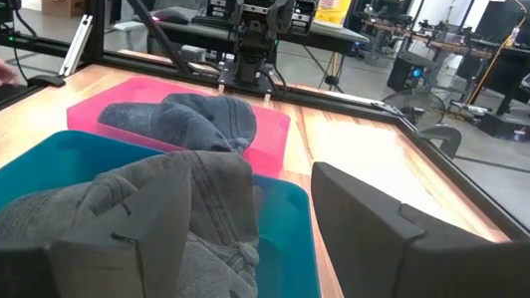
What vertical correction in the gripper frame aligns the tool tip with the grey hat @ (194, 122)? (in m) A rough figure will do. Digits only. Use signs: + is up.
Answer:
-0.06
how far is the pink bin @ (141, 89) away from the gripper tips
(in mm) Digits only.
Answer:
426
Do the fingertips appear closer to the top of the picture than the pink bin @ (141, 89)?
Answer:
no
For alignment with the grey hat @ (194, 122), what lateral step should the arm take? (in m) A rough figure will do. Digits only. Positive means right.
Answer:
-0.04
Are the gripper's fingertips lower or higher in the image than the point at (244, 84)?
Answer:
lower
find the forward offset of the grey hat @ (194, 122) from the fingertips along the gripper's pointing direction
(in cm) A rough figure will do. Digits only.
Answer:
22
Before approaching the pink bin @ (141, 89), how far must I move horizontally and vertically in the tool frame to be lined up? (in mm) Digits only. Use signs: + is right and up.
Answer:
(-142, -76)
